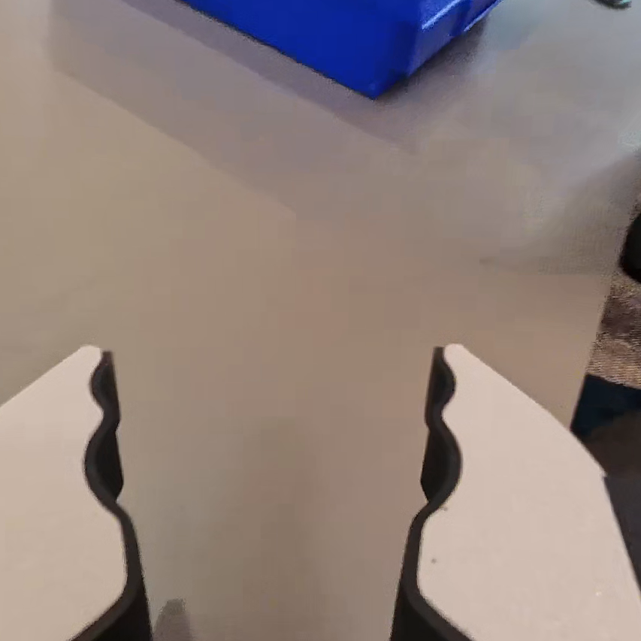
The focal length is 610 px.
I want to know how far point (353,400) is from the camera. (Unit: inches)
Roughly 10 inches
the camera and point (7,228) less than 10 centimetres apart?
Nope
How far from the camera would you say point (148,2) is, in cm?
Roughly 41 centimetres
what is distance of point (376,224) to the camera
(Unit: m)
Roughly 0.32 metres
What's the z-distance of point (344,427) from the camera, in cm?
Roughly 24 centimetres
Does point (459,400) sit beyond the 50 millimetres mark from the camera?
Yep
